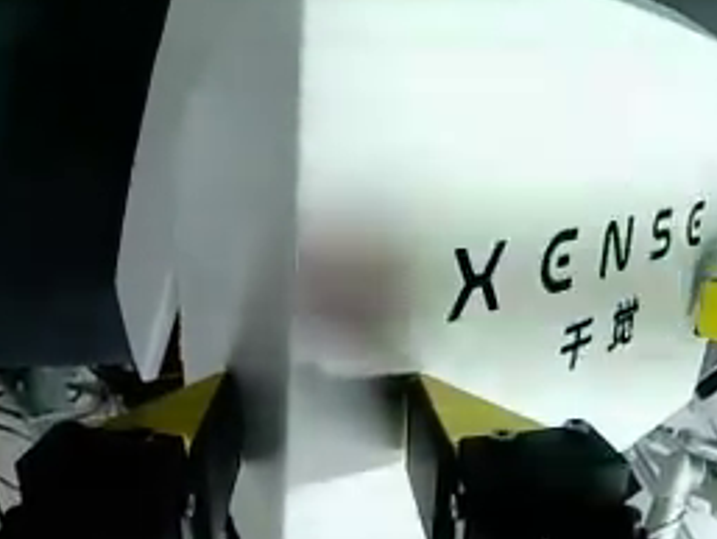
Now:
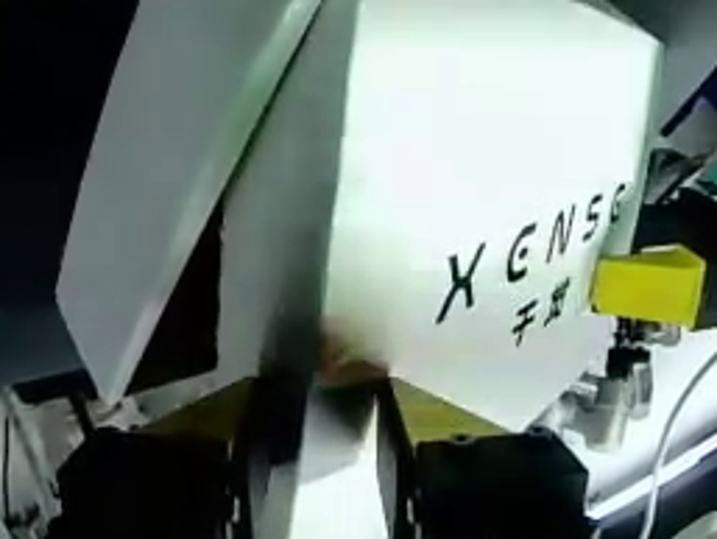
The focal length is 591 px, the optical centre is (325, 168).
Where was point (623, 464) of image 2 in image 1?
out of view
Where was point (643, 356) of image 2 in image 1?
out of view
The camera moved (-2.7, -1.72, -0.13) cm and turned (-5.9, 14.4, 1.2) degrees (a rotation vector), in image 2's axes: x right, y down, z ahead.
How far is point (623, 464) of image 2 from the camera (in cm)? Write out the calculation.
Match in image 1: out of view, so can't triangulate
Estimated depth ~ 370.9 cm
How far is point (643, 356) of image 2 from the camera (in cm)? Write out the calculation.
Match in image 1: out of view, so can't triangulate
Estimated depth ~ 128.9 cm
